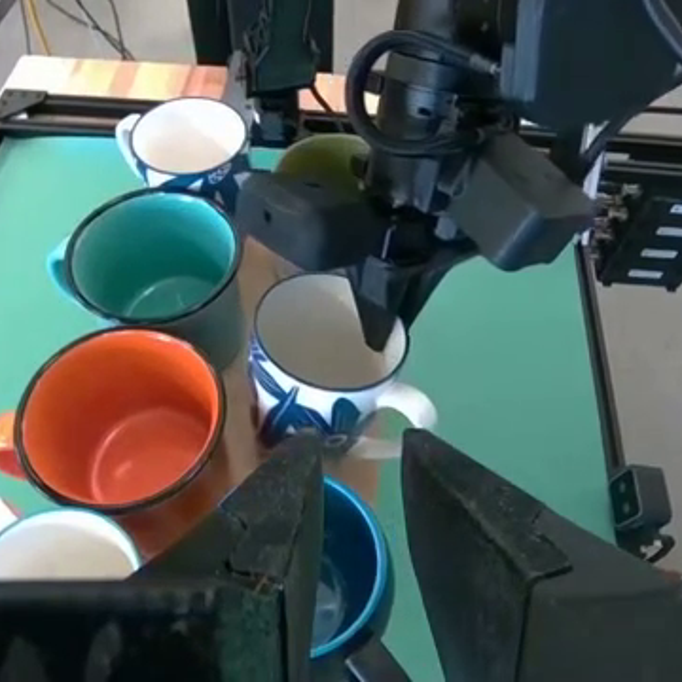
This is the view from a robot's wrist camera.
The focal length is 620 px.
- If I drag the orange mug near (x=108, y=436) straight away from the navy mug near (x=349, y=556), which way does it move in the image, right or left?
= left
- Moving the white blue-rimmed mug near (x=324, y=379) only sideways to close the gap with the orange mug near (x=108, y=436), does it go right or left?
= left
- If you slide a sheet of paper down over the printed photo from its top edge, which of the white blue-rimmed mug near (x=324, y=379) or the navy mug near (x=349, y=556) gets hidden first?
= the white blue-rimmed mug
